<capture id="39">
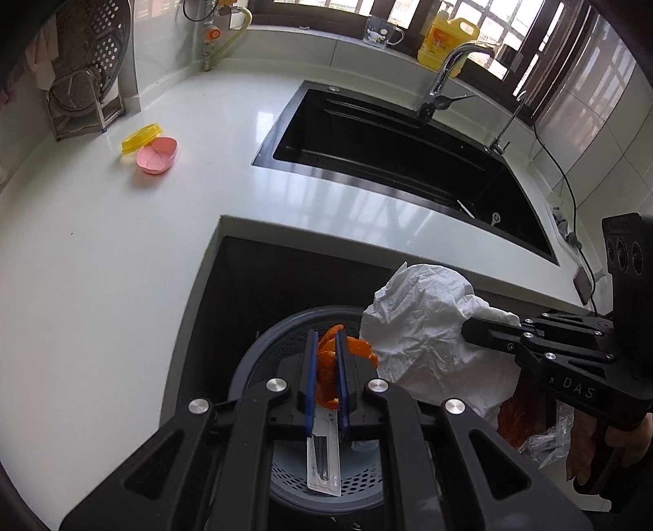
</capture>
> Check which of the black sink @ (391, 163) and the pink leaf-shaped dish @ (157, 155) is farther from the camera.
The black sink.
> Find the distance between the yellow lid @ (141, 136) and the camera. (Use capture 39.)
Roughly 25.1 centimetres.
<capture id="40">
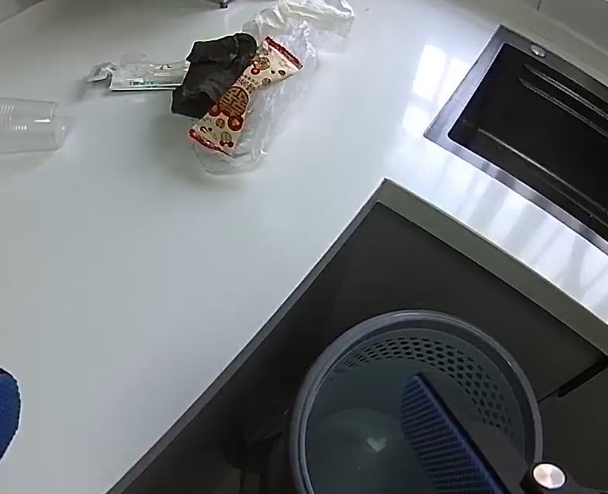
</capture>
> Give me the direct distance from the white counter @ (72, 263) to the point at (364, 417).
Roughly 46.7 centimetres.
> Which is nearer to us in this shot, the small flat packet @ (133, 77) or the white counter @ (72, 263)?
The white counter.
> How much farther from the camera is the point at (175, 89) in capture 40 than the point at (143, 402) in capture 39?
35.5 centimetres.
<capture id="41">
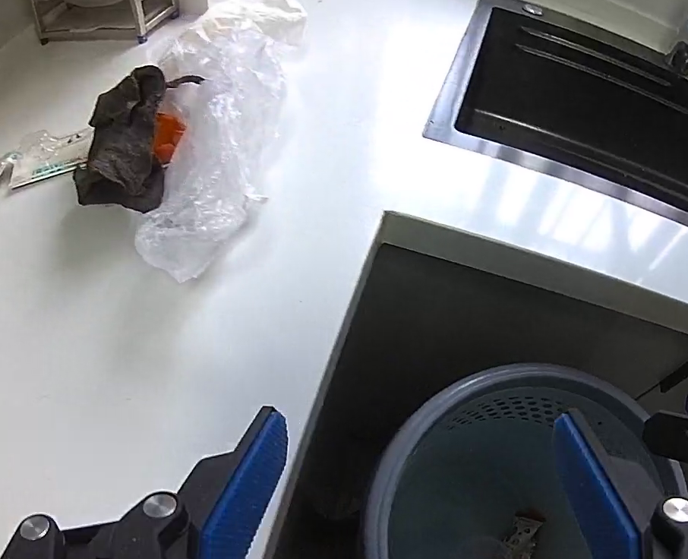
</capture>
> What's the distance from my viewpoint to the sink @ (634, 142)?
Roughly 66.0 centimetres.
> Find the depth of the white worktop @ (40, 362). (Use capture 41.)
Roughly 26.4 centimetres.
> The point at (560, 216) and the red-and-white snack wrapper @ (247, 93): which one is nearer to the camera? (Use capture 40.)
The red-and-white snack wrapper @ (247, 93).
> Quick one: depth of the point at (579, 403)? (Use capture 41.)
Roughly 34.9 centimetres.
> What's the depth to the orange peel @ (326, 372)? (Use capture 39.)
Roughly 11.0 centimetres.
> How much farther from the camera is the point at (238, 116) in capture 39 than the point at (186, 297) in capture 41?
7.7 centimetres.
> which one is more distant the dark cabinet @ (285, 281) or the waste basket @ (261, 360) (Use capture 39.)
The dark cabinet.
